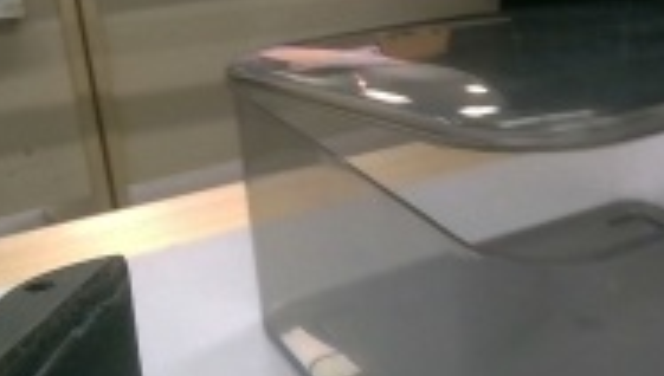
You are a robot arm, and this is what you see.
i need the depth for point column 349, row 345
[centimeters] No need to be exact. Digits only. 23
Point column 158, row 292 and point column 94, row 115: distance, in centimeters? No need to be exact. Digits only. 119
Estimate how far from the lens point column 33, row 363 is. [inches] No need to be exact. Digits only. 3
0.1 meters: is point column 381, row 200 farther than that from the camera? yes
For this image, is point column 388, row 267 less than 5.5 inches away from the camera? no
